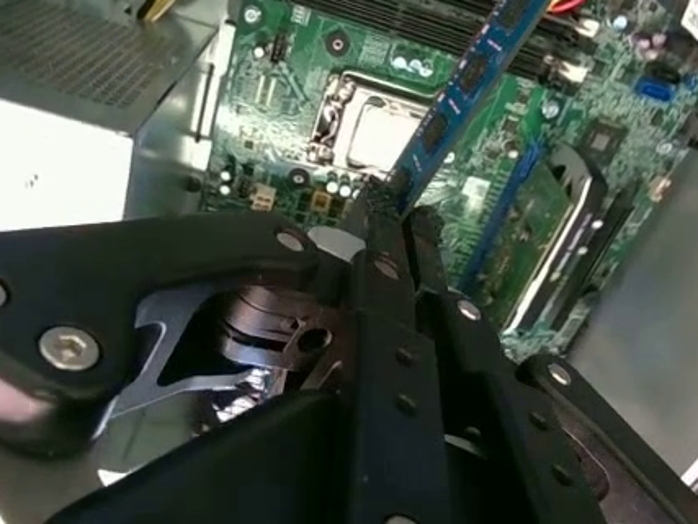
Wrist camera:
distance the ram at <483, 67> and point <344, 302>
If something is missing from the image, reply "None".
Around 7.4 centimeters
